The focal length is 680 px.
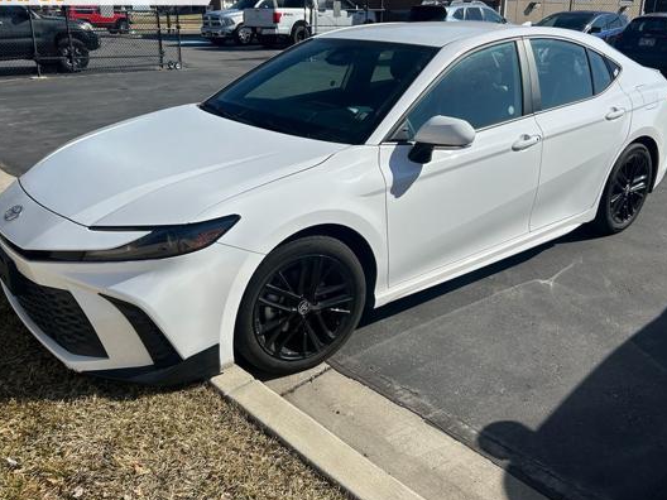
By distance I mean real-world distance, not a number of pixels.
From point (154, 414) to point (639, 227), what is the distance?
440 centimetres

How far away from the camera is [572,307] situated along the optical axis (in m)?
4.21

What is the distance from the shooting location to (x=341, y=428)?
3.00 meters

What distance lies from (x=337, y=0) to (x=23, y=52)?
467 inches

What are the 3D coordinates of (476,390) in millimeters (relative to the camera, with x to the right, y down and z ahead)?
(695, 683, 3310)

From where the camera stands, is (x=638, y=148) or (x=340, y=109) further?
(x=638, y=148)

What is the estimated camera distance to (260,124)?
3.72 meters

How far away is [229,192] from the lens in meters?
2.91

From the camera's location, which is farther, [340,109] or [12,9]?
[12,9]

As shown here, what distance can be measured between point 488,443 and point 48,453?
1.81 meters

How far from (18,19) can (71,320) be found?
1352 centimetres

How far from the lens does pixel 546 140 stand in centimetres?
417

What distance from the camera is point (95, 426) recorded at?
282cm

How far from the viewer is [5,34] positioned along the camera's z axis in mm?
13896

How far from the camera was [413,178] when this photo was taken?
343 centimetres

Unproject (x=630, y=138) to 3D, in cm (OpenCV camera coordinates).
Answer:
(219, -82, 500)

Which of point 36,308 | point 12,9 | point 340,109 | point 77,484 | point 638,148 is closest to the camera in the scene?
point 77,484

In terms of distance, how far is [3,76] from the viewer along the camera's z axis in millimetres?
14378

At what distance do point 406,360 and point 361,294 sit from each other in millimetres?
454

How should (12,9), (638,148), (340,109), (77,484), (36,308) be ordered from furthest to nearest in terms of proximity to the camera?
1. (12,9)
2. (638,148)
3. (340,109)
4. (36,308)
5. (77,484)

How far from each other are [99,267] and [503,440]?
1864mm

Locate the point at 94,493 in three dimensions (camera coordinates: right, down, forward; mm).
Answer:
(-879, 892, 2483)

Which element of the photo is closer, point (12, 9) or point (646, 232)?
point (646, 232)
